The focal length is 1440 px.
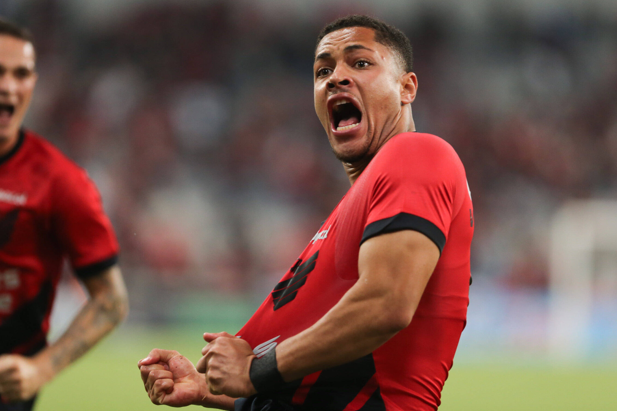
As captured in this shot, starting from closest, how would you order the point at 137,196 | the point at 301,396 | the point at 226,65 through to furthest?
1. the point at 301,396
2. the point at 137,196
3. the point at 226,65

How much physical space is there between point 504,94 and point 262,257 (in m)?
10.0

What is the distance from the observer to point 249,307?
80.0 feet

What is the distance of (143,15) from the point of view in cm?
3633

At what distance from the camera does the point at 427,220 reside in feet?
13.8

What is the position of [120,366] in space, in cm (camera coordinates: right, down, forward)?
(-268, 230, 2049)

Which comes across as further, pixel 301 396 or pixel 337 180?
pixel 337 180

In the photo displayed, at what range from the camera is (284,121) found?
112ft

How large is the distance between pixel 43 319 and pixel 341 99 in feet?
8.12

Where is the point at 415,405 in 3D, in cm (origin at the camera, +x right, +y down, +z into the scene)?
(35, 65, 467)

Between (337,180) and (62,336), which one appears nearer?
(62,336)

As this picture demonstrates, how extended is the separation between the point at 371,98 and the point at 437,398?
121 centimetres

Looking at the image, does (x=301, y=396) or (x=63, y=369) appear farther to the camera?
(x=63, y=369)

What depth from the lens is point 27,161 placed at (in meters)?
7.45

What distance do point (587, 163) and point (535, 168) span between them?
122 cm

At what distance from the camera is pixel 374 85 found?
17.8 ft

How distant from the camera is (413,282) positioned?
413cm

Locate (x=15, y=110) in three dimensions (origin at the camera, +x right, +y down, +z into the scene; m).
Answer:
(-1.57, -0.51, 7.68)

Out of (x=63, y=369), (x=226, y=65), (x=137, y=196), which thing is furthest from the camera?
(x=226, y=65)

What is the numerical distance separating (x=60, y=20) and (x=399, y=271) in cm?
3256

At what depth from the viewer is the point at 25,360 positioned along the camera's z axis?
6.45 metres

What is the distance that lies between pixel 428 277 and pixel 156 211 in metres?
25.3

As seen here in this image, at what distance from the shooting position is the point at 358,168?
5.78 metres
